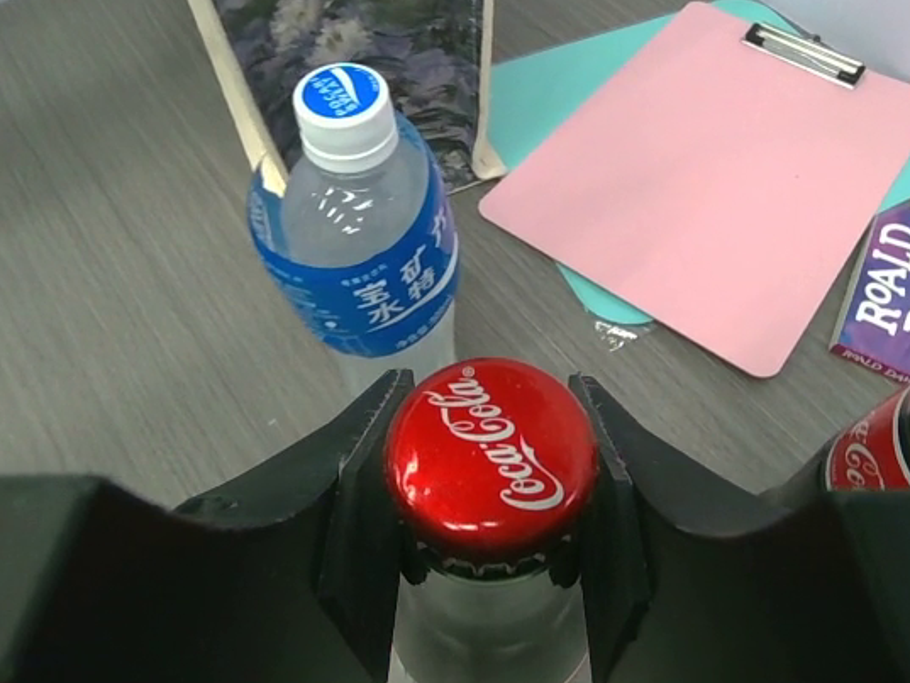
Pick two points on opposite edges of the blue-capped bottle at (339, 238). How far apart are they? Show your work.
Actual span ≈ 7.1 cm
Opposite edges: (271, 273), (443, 187)
Span in the image = √((443 - 271)² + (273 - 187)²) = 192 px
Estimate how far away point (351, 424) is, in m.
0.11
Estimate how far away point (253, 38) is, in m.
0.31
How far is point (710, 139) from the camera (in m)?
0.48
